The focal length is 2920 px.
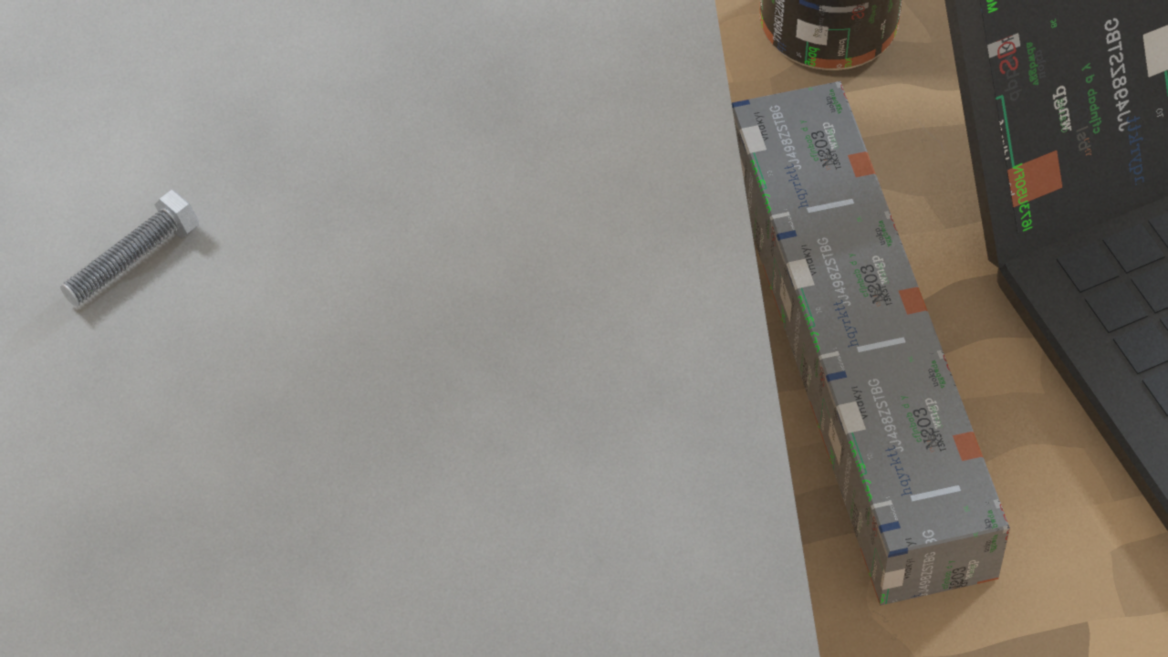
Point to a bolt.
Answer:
(132, 247)

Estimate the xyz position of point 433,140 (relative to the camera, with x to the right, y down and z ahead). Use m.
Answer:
(-0.044, -0.055, 0.854)

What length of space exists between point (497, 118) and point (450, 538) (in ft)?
0.47

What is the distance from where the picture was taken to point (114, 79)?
86.7 cm

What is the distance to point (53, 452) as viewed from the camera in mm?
794

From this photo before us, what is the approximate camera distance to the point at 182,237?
32.79 inches

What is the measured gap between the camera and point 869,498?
0.95m

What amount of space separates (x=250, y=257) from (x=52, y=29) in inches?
4.20

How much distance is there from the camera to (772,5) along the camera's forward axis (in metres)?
1.08

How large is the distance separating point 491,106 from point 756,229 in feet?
0.67

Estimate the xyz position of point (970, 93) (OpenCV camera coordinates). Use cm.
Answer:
(13.2, -8.0, 99.7)

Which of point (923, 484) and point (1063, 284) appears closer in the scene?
point (923, 484)

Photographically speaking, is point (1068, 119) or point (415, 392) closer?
point (415, 392)

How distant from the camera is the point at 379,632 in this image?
0.76 m

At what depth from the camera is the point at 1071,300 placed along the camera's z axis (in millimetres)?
1022

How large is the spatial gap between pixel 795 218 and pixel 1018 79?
9.0 centimetres

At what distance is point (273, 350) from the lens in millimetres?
812
